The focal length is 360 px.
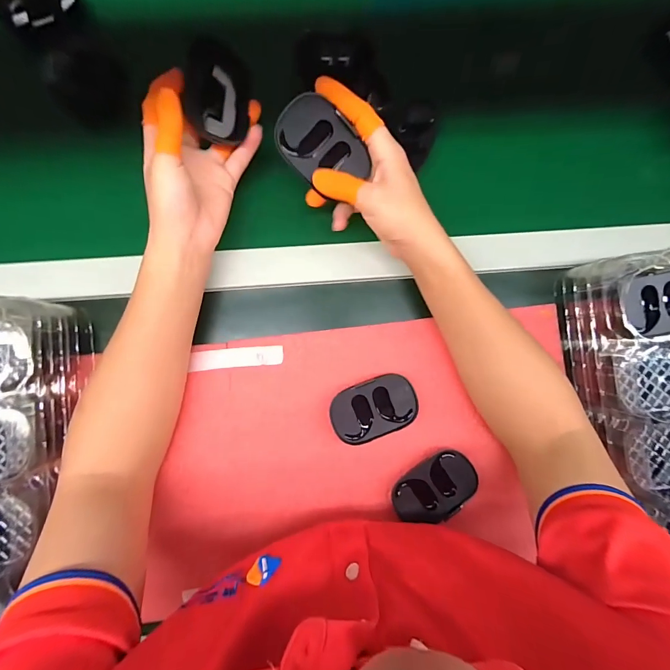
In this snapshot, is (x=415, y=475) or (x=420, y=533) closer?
(x=420, y=533)

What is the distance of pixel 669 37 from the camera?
0.419 meters

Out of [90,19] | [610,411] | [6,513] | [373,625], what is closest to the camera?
[373,625]

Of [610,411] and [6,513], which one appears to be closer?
[6,513]

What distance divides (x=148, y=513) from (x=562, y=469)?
0.361 meters

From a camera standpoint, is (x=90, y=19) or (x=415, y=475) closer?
(x=415, y=475)

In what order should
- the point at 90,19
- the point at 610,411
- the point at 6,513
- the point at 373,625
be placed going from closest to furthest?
the point at 373,625 → the point at 6,513 → the point at 610,411 → the point at 90,19

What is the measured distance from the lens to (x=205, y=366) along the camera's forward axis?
0.365 meters

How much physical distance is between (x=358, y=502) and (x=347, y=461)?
1.64 inches

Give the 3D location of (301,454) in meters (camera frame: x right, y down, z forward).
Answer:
(-0.035, 0.125, 0.371)

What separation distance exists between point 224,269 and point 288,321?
29.9 centimetres

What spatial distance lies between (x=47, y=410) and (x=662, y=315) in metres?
0.561

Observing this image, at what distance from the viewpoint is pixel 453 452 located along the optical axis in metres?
0.363

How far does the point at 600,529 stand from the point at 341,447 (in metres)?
0.217

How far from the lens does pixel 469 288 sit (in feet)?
1.044

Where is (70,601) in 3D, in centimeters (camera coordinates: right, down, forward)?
(-15.6, 15.7, 21.0)

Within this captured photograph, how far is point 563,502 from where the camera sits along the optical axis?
26.4 cm

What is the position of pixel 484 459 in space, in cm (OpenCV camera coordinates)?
(15.6, 13.0, 37.1)

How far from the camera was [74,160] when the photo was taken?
572mm

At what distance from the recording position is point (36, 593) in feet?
0.677

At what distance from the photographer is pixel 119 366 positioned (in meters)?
0.305

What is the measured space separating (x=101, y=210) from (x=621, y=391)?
804 mm

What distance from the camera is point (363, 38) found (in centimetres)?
37.5
